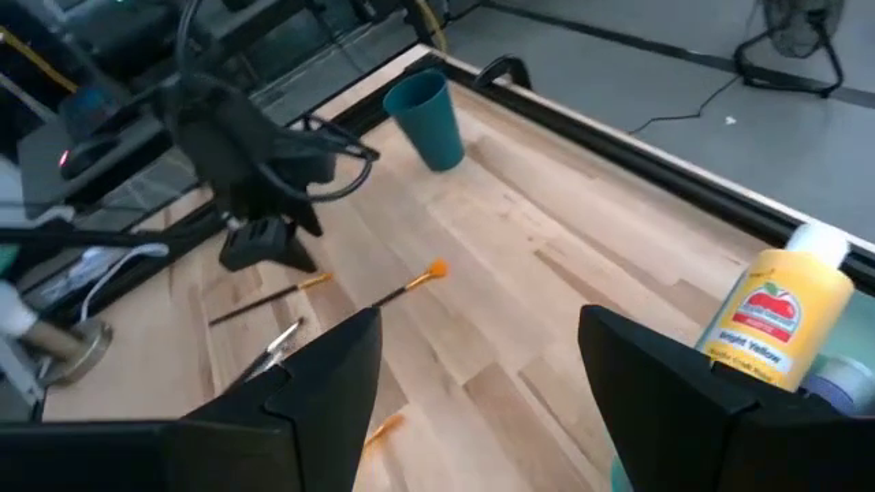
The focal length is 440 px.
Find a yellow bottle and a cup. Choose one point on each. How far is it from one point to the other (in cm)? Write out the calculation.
Yellow bottle: pixel (763, 336), depth: about 23.7 cm
Cup: pixel (427, 89), depth: about 55.5 cm
Gap in the image plane: about 31.3 cm
Depth gap = 55.5 - 23.7 = 31.8 cm
Total distance = sqrt(gap in the image plane^2 + depth gap^2) = sqrt(31.3^2 + 31.8^2) = 44.6 cm
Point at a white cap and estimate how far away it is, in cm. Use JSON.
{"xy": [818, 239], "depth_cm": 25.7}
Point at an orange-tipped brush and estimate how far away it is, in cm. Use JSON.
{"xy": [439, 268], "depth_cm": 47.7}
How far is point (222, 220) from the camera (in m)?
0.677
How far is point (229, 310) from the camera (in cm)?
55.6
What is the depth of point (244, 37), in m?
0.983
